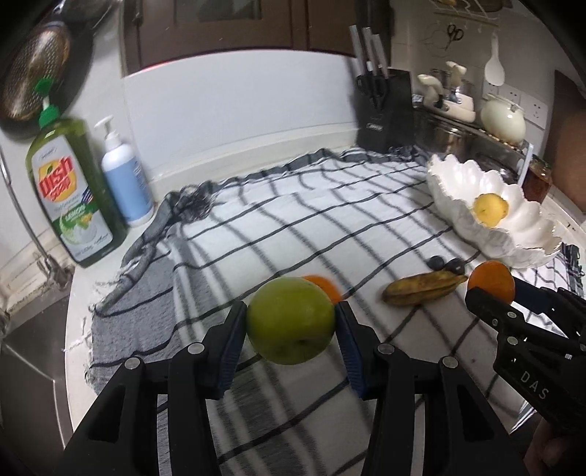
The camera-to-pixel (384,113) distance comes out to 0.425 m.
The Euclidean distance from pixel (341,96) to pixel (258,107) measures 0.224 m.
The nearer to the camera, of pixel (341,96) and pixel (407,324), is pixel (407,324).
